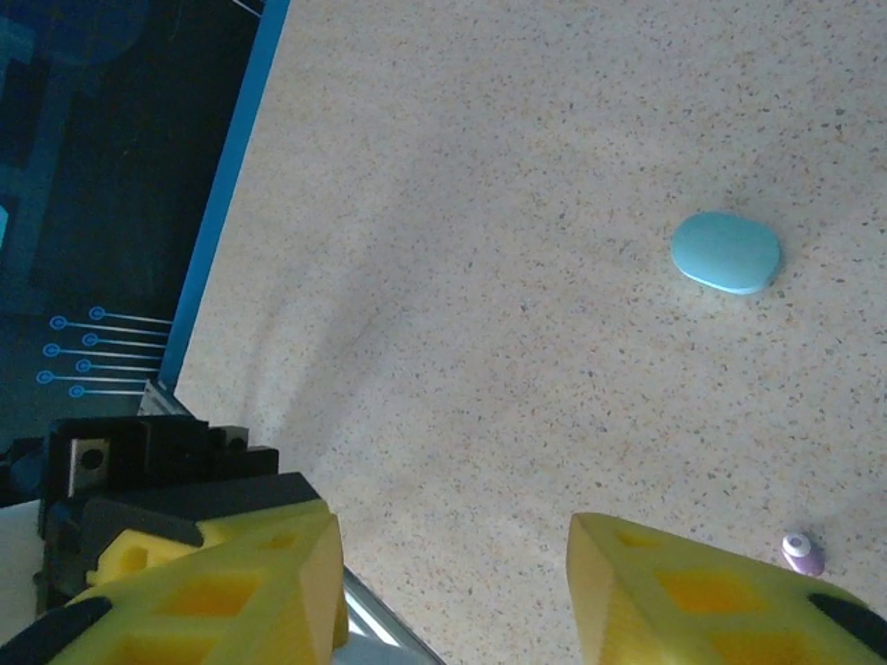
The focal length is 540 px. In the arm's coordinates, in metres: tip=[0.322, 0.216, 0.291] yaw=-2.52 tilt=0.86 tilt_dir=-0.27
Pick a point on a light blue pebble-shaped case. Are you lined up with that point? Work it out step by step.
Light blue pebble-shaped case: pixel (725, 250)
Spot straight below the gripper: (735, 459)
Error right in the picture ≈ 0.010 m
Error up in the picture ≈ 0.118 m
Picture right, in the arm's axes = (cos(yaw), sin(yaw)) = (cos(-2.52), sin(-2.52)) = (-0.813, -0.582)
Picture up, in the arm's axes = (-sin(yaw), cos(yaw)) = (0.582, -0.813)
Move = error right · picture right + error up · picture up = 0.010 · (-0.813, -0.582) + 0.118 · (0.582, -0.813) = (0.061, -0.102) m
Target = tip + move = (0.322, 0.216) + (0.061, -0.102) = (0.383, 0.114) m
Distance to move = √(0.061² + (-0.102)²) = 0.119 m
Lined up (within 0.02 m)? 0.119 ≥ 0.02, so no
